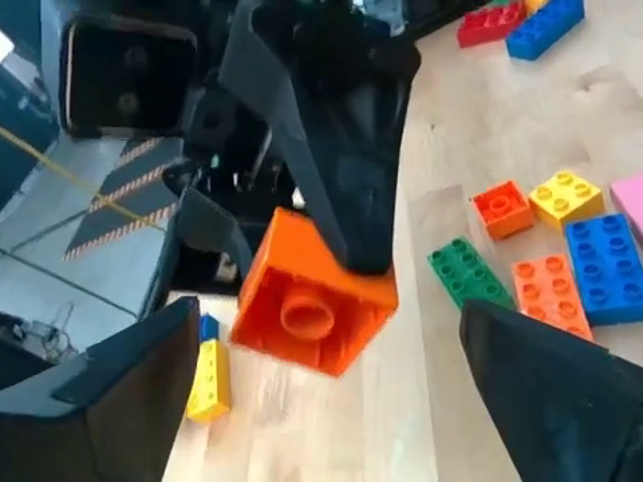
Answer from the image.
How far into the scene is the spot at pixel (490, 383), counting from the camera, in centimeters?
9.8 cm.
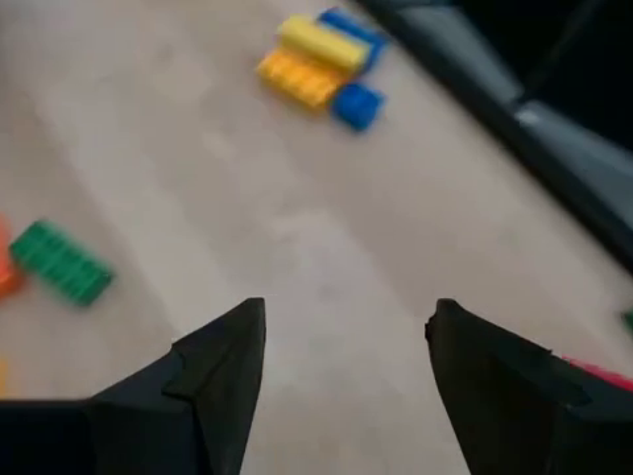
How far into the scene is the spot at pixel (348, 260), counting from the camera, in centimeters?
32.1 cm.
